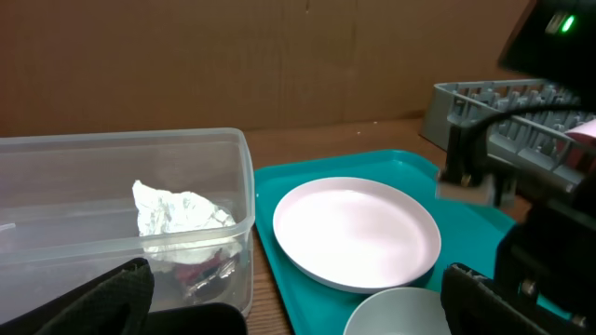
Question: Is the tissue wad less than 30 cm away from the gripper tips or not? Reply YES or NO.
Answer: YES

Question: Tell me the along-axis distance from the gripper's tips to the plate located at <357, 232>. I need it in centimeters. Reply in plain English.
Answer: 21.8 cm ahead.

Question: is the plate located at <357, 232> on the gripper's right side
Reply YES or NO.
Answer: YES

